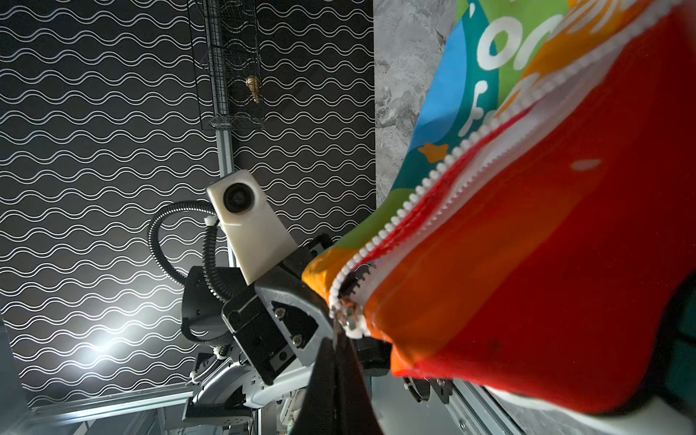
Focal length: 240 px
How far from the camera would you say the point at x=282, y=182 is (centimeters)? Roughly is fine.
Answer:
Depth: 67 cm.
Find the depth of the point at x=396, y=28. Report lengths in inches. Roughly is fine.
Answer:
Looks like 19 in.
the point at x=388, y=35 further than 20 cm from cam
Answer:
Yes.
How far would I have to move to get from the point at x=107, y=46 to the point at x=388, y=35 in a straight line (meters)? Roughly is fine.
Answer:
My estimate is 0.64 m.
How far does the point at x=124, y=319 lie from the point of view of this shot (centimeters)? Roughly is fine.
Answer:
I'd estimate 63 cm.
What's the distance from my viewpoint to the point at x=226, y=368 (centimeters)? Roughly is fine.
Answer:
It's 37 cm away.
